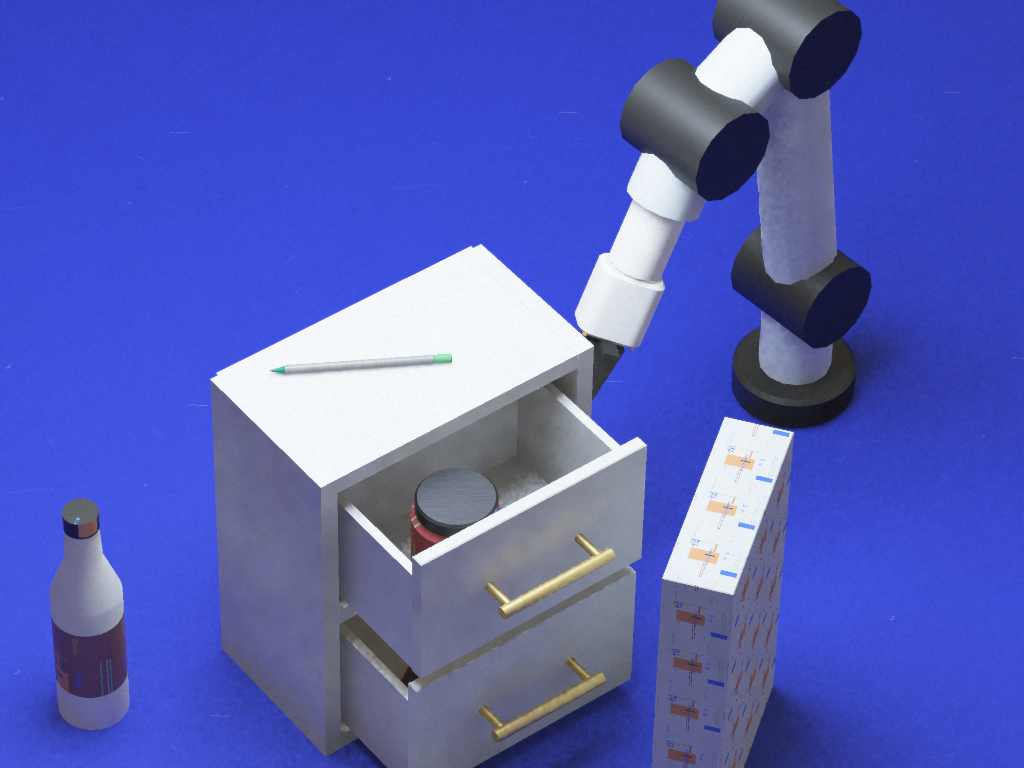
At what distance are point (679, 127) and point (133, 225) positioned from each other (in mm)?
727

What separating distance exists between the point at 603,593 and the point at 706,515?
0.615 feet

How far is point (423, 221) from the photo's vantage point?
4287 millimetres

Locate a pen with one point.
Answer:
(364, 364)

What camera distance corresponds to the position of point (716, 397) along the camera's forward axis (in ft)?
13.53

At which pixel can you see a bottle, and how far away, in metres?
(88, 625), 3.734 metres

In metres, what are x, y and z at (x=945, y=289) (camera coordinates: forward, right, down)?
(4.231, 0.402, -0.088)

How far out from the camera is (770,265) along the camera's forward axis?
4.00 metres

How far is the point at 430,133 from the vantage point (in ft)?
14.36

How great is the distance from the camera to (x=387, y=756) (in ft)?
12.36

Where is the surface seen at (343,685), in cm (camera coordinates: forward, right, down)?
(377.9, -14.0, 25.0)

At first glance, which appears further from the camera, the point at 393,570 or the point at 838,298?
the point at 838,298

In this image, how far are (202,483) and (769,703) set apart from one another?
55.3 centimetres

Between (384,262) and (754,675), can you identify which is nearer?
(754,675)

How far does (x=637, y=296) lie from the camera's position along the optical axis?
3.83 m

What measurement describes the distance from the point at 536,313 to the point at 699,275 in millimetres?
532

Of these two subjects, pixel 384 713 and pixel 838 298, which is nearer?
pixel 384 713

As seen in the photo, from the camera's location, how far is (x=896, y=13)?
14.829 ft

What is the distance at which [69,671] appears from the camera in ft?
12.40
